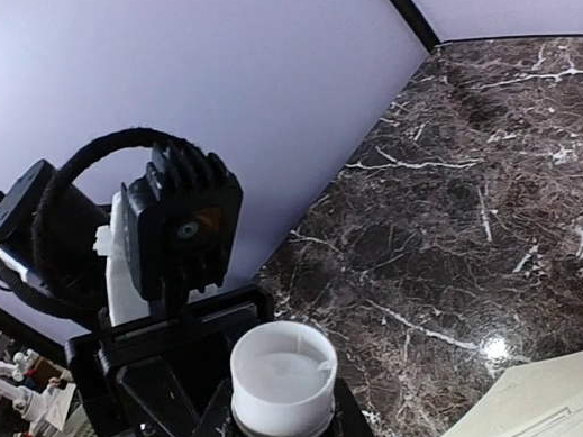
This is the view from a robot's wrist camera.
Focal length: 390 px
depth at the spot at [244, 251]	73cm
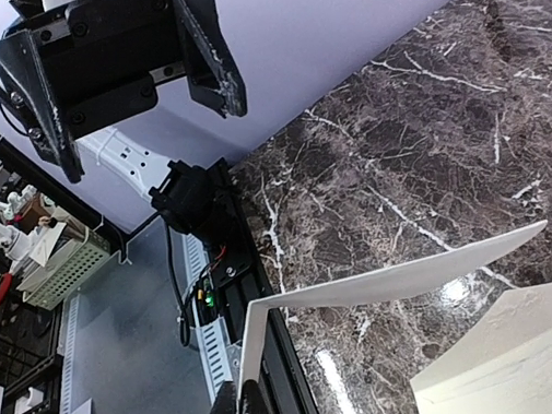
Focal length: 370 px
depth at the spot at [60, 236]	71cm
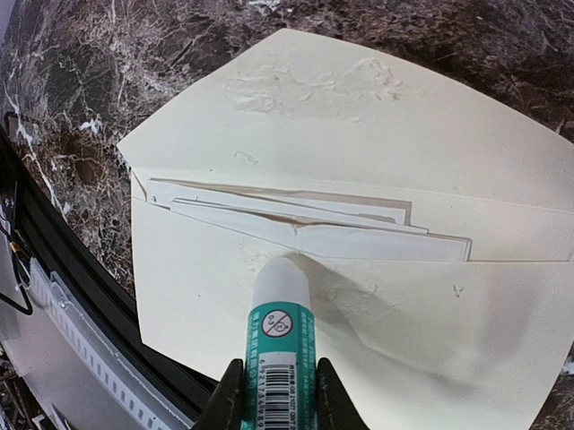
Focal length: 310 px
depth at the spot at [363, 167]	10cm
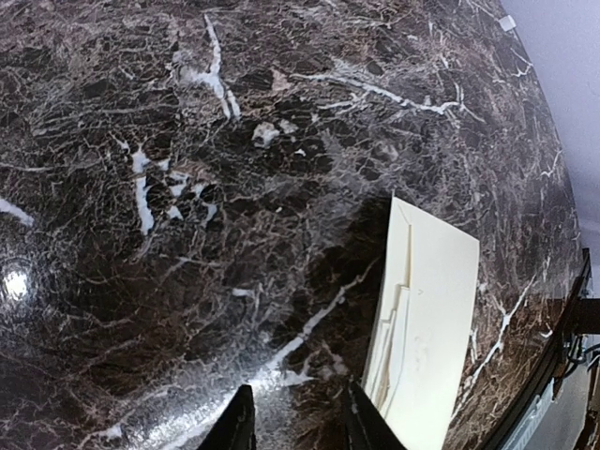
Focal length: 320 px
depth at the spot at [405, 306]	20cm
